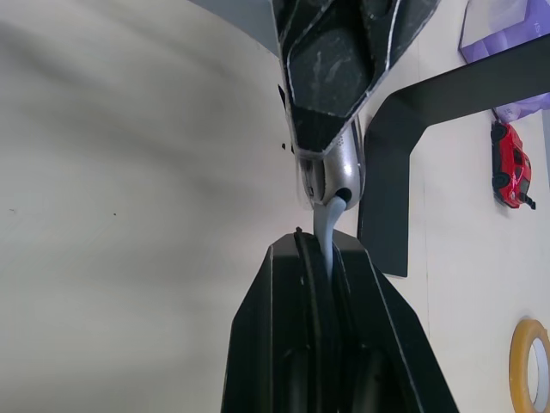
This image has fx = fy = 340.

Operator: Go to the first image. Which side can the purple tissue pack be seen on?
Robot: right
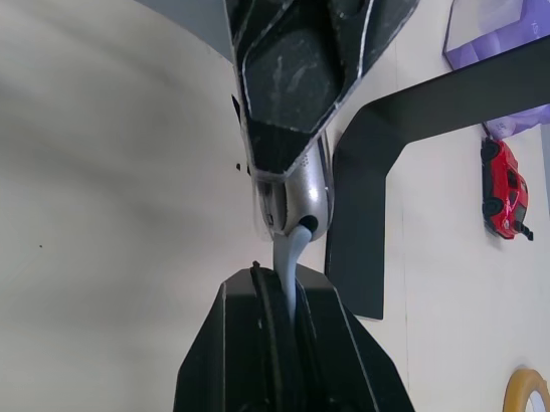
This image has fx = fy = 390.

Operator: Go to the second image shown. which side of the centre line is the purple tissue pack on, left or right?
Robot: right
